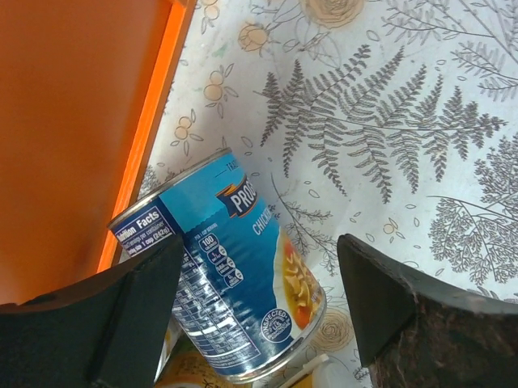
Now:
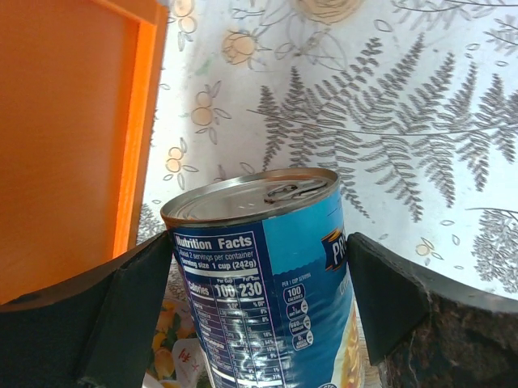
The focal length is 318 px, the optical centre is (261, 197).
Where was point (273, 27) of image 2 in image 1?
[283, 25]
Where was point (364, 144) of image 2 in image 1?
[348, 131]
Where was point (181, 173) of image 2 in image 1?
[187, 140]
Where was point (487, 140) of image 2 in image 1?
[447, 139]
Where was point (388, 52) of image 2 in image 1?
[375, 57]
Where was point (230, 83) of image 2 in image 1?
[241, 67]
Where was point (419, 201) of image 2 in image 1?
[389, 186]
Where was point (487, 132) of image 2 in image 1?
[448, 132]
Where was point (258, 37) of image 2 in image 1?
[270, 31]
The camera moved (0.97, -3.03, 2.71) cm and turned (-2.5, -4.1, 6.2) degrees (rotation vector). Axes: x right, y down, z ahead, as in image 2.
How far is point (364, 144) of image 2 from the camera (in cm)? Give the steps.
In image 1: (348, 131)
Lens distortion: small
Without the rotation = (348, 131) rotated by (2.5, 4.1, -6.2) degrees = (365, 104)
Disparity in y = 104 - 144 = -40 px
Pixels from centre = 104 - 197 = -93 px
Depth = (focal length * move down - pixels from centre * move ahead) / disparity = (318 * (-3.03) - (-93) * 2.71) / (-40) = (-963.54 - (-252.03)) / (-40) = -711.51 / (-40) = 17.8 cm
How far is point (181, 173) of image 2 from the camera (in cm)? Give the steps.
In image 1: (187, 140)
Lens distortion: small
Without the rotation = (187, 140) rotated by (2.5, 4.1, -6.2) degrees = (204, 134)
Disparity in y = 134 - 173 = -39 px
Pixels from centre = 134 - 197 = -63 px
Depth = (focal length * move down - pixels from centre * move ahead) / disparity = (318 * (-3.03) - (-63) * 2.71) / (-39) = (-963.54 - (-170.73)) / (-39) = -792.81 / (-39) = 20.3 cm
